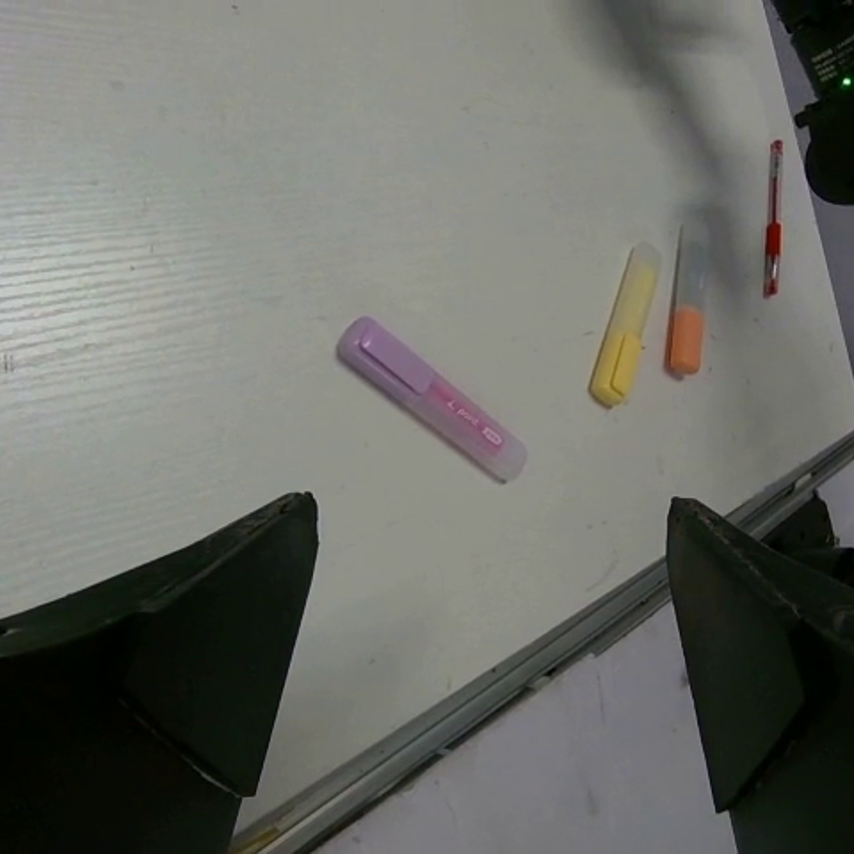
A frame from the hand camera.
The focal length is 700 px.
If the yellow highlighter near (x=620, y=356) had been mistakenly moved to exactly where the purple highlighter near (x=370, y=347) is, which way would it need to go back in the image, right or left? Right
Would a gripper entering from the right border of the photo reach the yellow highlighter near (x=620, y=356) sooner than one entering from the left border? Yes
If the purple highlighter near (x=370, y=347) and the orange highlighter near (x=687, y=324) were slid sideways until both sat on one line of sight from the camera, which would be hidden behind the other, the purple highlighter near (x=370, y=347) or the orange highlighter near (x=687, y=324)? The orange highlighter
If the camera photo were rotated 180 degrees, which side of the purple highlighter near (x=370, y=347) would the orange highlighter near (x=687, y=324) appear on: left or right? Left
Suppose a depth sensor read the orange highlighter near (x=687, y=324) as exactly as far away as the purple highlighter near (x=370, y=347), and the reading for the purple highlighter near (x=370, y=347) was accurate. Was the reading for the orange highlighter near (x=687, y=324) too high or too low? Too low
